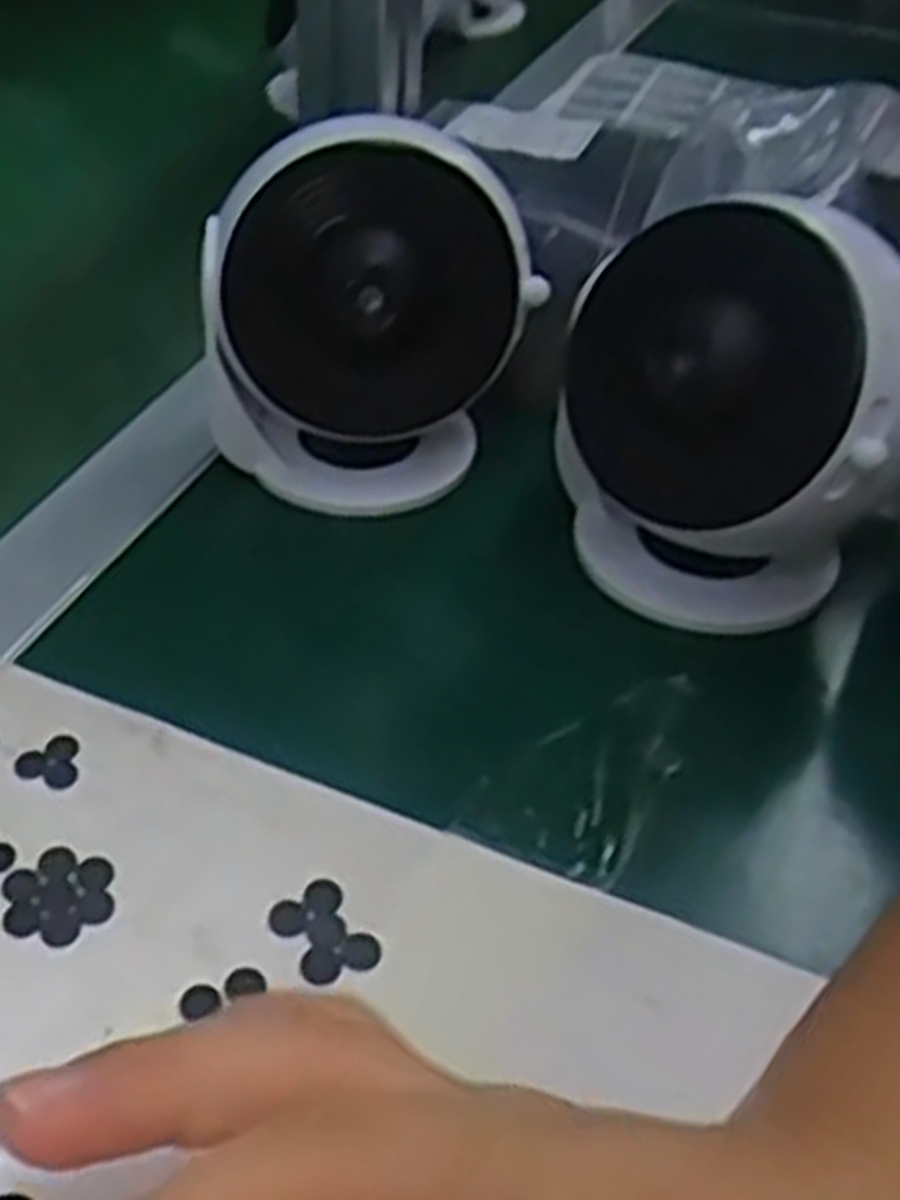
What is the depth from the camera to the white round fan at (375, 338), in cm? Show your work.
Edge pixels: (375, 114), (375, 516)
Physical size across the view ≈ 13.6 cm
Apparent size = 516 − 114 = 402 px
Focal length ≈ 1410 px
Depth = focal length × physical size / apparent size = 1410 × 13.6 / 402 = 47.7 cm
